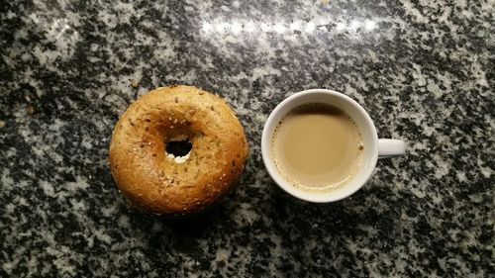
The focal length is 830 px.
### How wide is the white ceramic cup near x=363, y=127, so I know how far to open the claw?
8.3 cm

### the bagel crust near x=161, y=167 how wide
10.3 cm

### Would a 4 cm slot accommodate the cup rim near x=285, y=183 widthwise?
no

